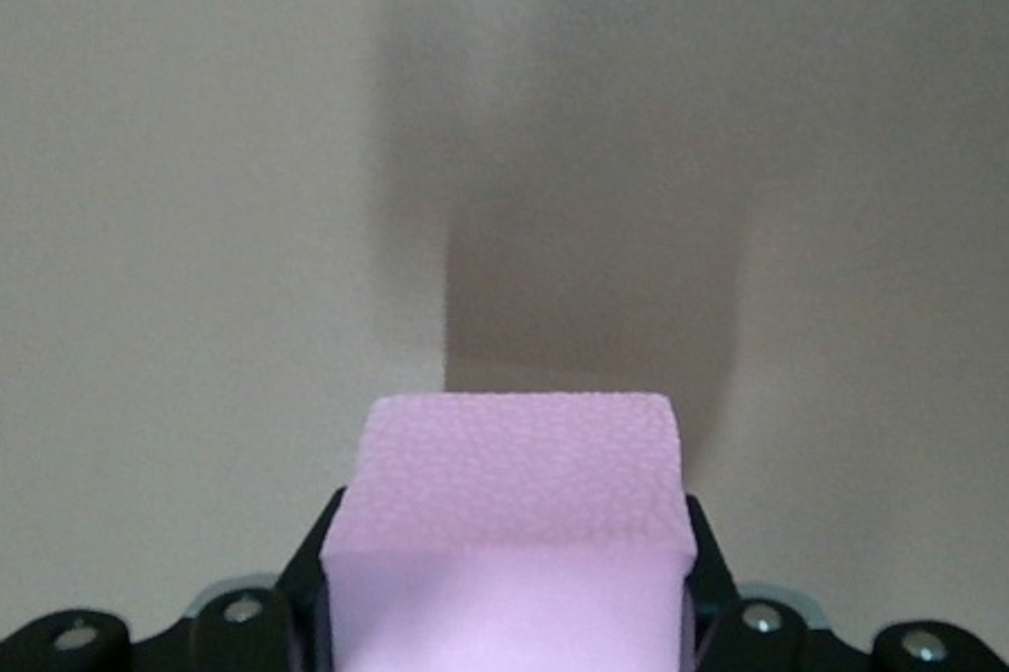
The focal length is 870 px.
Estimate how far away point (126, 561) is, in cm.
23.4
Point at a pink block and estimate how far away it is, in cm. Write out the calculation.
Position in the image: (507, 556)
Edges: (328, 579), (682, 579)
Span in pixels = 682 - 328 = 354 px
Real span ≈ 5.1 cm
Distance = focal length · real span / span in pixels = 870 · 5.1 / 354 = 12.5 cm
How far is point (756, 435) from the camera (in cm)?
22.1
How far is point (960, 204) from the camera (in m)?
0.21
